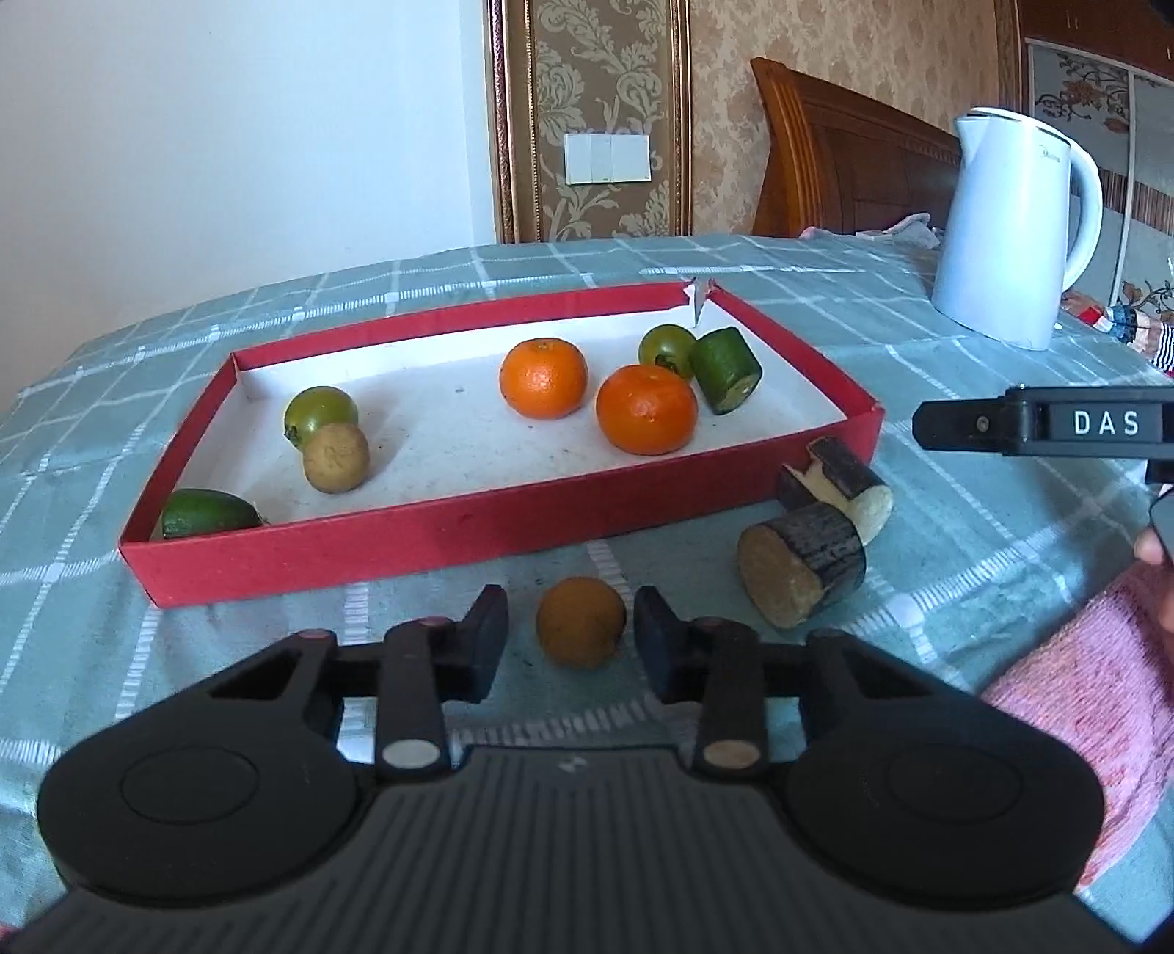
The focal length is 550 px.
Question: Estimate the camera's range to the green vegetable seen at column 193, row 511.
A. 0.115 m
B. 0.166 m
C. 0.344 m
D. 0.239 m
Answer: B

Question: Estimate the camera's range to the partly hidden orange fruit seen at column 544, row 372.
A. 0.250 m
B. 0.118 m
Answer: A

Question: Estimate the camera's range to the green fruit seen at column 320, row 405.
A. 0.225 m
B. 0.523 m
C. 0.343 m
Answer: A

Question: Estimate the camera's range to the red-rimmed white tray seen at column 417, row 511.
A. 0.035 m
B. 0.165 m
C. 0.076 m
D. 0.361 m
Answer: B

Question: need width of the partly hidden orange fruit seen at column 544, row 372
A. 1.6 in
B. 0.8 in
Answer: A

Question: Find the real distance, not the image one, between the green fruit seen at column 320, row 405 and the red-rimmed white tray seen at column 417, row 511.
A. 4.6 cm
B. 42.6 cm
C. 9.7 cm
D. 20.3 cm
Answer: C

